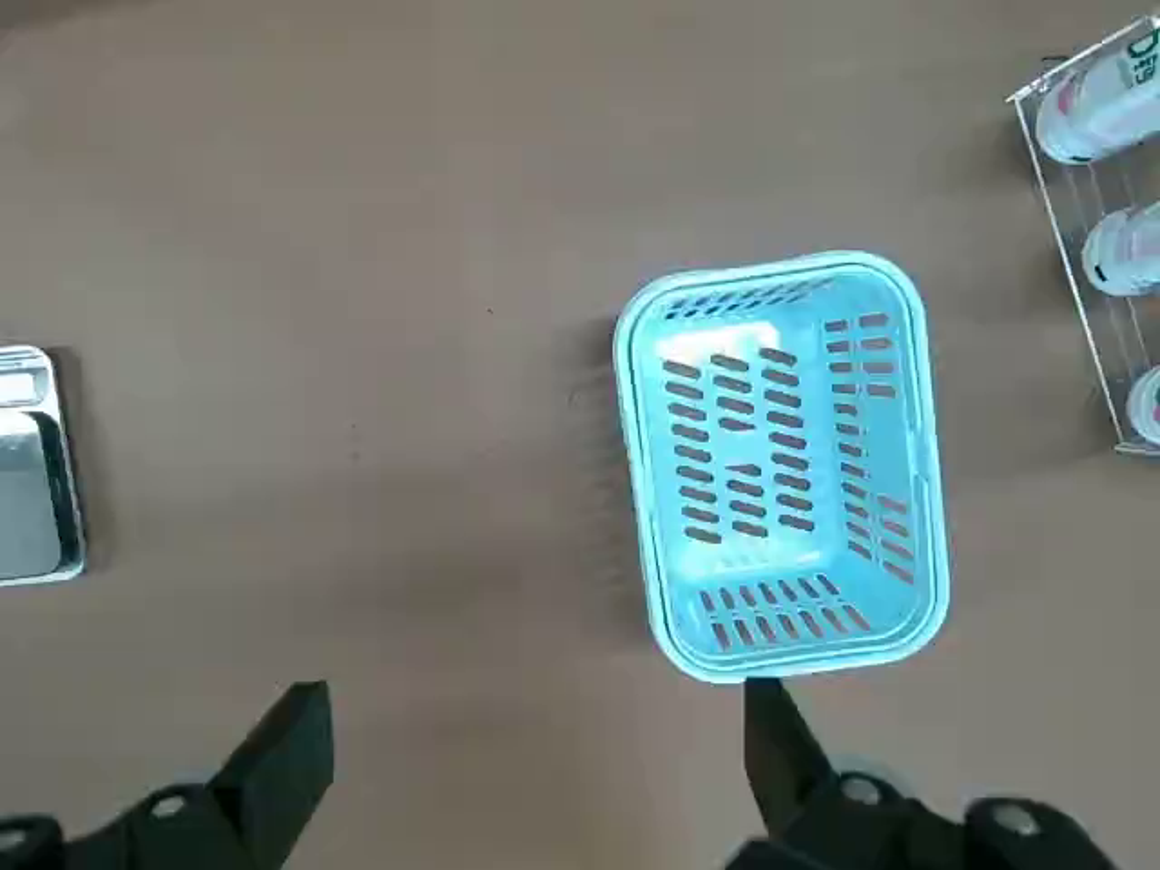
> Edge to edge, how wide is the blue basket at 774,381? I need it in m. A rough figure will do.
0.20 meters wide.
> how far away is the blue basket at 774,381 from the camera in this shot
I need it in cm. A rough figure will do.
It's 59 centimeters away.
